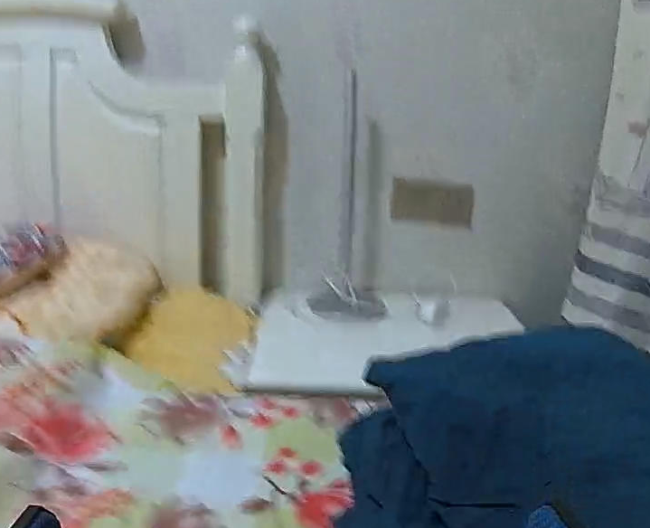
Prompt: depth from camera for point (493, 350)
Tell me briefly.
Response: That's 33.1 cm.

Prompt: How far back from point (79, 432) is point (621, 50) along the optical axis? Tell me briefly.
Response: Something like 46.0 cm.

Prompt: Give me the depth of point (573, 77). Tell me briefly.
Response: Approximately 107.6 cm.

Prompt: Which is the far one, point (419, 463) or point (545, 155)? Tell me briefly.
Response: Looks like point (545, 155).

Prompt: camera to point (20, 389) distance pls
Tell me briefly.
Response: Approximately 39.7 cm.

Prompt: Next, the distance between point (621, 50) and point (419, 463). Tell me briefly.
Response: Around 92.0 cm.

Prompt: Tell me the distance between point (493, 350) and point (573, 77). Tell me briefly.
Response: Somewhere around 98.0 cm.

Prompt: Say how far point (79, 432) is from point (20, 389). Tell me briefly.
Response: Somewhere around 6.3 cm.

